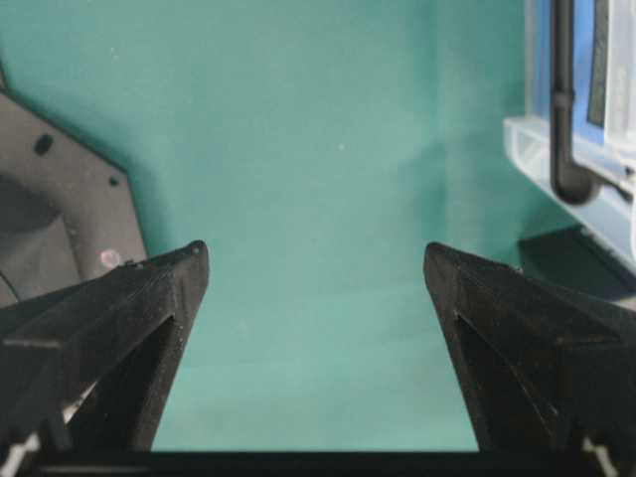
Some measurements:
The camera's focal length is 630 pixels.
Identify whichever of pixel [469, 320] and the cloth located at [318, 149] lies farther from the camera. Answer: The cloth located at [318, 149]
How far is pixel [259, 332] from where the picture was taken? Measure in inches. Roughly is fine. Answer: 16 inches
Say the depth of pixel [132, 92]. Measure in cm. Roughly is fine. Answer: 34 centimeters
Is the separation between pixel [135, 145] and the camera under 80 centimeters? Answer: Yes
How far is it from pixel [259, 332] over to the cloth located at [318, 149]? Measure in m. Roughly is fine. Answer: 0.12 meters
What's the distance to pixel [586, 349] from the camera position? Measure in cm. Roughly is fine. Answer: 9 centimeters
